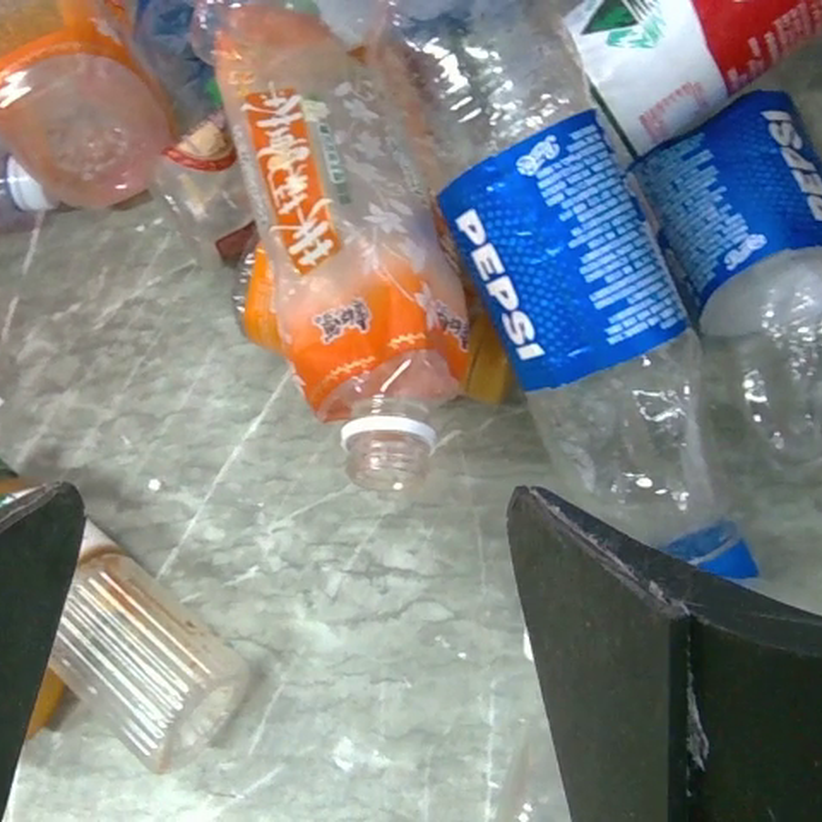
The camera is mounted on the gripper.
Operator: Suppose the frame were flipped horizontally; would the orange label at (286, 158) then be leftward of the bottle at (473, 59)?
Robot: no
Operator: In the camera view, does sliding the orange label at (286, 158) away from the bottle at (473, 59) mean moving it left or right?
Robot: left
